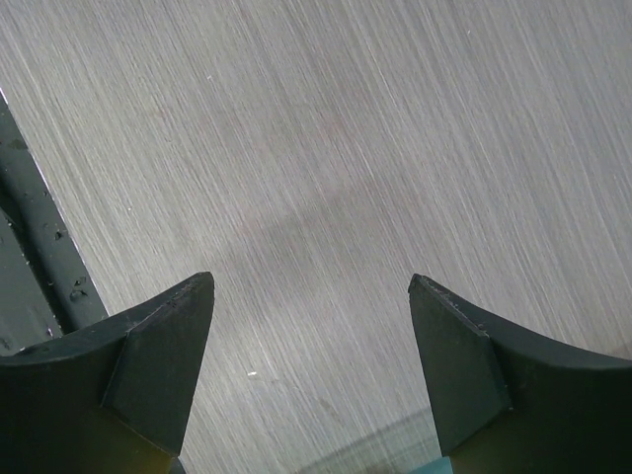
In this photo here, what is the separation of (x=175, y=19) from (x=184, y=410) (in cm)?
36.3

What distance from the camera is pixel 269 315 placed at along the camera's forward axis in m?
0.37

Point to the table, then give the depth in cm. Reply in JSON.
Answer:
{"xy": [316, 168], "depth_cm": 37.6}

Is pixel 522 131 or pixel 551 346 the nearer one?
pixel 551 346

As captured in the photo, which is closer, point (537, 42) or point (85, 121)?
point (85, 121)

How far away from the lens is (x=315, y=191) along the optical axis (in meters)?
0.38

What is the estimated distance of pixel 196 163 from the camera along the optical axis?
1.190 feet

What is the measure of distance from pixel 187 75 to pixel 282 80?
9.0 cm

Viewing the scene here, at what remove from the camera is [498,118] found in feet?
1.30

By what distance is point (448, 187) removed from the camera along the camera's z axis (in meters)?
0.39

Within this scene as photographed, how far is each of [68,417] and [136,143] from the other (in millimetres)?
338

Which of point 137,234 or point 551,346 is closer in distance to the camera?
point 551,346

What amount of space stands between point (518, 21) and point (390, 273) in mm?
295

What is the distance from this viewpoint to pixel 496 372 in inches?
3.10

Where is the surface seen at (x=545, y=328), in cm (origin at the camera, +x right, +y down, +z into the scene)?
(24.3, 9.8, 40.8)

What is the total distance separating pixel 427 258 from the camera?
391 millimetres

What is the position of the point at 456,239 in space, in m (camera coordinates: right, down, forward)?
(0.142, 0.003, 0.394)

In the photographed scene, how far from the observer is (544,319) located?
1.336ft
